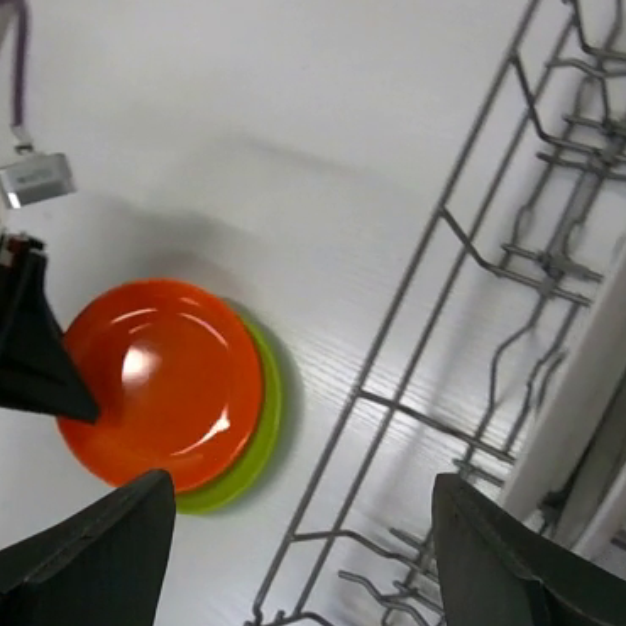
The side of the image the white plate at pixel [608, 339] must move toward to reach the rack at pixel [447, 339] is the left.
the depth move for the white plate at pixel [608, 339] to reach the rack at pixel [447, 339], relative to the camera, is farther
